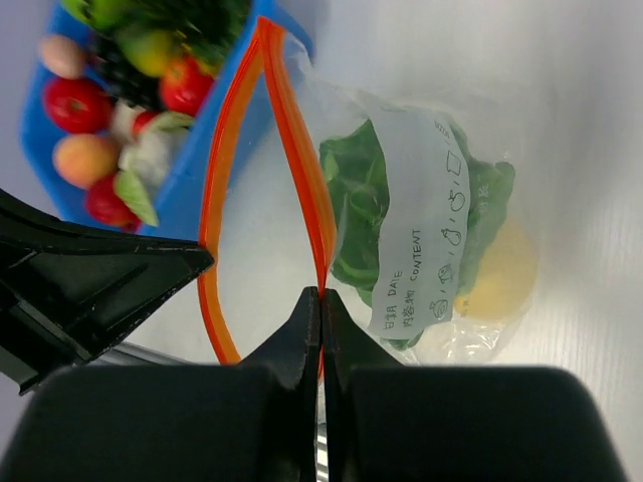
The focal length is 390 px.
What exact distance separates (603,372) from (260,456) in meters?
0.380

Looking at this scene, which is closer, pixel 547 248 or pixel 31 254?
pixel 31 254

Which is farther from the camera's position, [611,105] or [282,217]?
[282,217]

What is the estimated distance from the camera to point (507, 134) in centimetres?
34.0

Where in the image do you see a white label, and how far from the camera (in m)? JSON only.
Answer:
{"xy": [428, 221], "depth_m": 0.198}

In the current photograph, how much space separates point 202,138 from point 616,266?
14.70 inches

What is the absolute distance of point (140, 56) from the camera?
442 mm

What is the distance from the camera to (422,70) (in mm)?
374

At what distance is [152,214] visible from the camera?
0.406 m

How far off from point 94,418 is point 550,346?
384mm

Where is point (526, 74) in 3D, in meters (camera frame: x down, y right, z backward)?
(-0.143, 0.169, -0.328)

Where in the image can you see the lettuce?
(362, 190)

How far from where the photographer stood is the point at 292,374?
7.2 cm

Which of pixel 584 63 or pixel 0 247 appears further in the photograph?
pixel 584 63

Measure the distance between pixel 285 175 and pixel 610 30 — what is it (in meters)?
0.326

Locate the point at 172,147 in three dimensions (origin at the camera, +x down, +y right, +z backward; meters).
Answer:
(-0.106, -0.166, -0.424)

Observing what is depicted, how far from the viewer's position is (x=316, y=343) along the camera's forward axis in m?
0.094

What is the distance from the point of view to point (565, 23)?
1.016ft

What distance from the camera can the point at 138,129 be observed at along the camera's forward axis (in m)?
0.501
